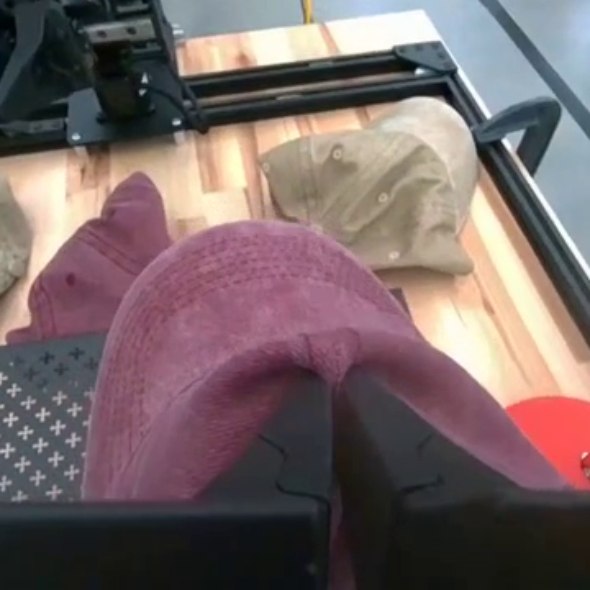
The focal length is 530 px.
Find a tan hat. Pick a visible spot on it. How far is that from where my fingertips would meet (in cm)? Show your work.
Where the fingertips would meet: at (331, 388), depth ≈ 10.9 cm
Tan hat: at (376, 182), depth ≈ 46.6 cm
Forward = object depth - fingertip depth = 46.6 - 10.9 = 35.7 cm
Right of the fingertips ≈ 7.4 cm
Down from the fingertips ≈ -12.0 cm
Straight-line distance = sqrt(forward^2 + right^2 + down^2) = sqrt(35.7^2 + 7.4^2 + (-12.0)^2) = 38.4 cm
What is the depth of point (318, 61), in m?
0.64
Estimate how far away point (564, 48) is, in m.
2.17
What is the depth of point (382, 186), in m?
0.47
